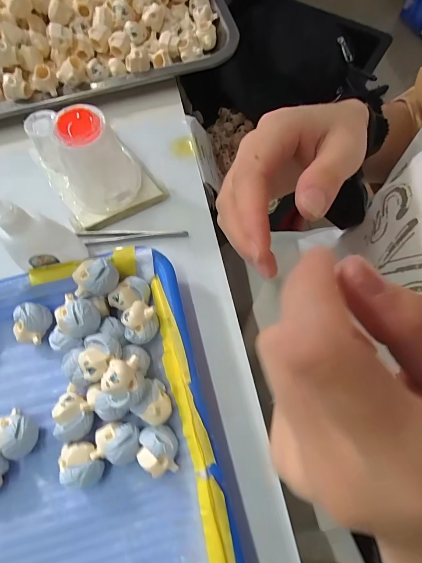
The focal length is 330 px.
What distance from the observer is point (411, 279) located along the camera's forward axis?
0.625ft

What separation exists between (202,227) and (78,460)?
0.607ft

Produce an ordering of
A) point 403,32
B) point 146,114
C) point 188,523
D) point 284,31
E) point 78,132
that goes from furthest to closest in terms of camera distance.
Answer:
point 403,32, point 284,31, point 146,114, point 78,132, point 188,523

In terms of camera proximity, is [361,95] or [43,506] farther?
[361,95]

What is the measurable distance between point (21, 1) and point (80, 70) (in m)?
0.074

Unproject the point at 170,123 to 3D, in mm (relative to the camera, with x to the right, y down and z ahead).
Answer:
(-37, -148, 308)

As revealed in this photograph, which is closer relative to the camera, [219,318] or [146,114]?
[219,318]

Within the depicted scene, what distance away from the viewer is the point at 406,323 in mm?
91

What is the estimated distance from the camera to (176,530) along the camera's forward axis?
0.196 m

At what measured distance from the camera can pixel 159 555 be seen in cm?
19.3

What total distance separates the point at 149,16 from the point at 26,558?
0.434m

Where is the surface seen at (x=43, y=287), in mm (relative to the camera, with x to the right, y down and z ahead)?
(-117, 4, 230)

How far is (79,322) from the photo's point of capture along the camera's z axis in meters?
0.204

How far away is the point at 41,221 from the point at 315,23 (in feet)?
2.063

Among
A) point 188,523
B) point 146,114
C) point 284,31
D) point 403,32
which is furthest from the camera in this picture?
point 403,32

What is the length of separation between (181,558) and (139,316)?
143mm

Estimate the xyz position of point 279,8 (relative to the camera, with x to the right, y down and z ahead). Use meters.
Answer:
(0.118, -0.476, 0.573)

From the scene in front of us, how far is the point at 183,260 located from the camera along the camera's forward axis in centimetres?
26.3

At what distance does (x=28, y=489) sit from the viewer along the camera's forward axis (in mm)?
205

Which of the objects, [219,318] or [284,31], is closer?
[219,318]

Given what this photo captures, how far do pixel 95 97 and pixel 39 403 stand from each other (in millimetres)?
270

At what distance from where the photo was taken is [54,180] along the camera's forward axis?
0.288 meters

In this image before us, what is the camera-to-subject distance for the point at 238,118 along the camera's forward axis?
0.595 meters
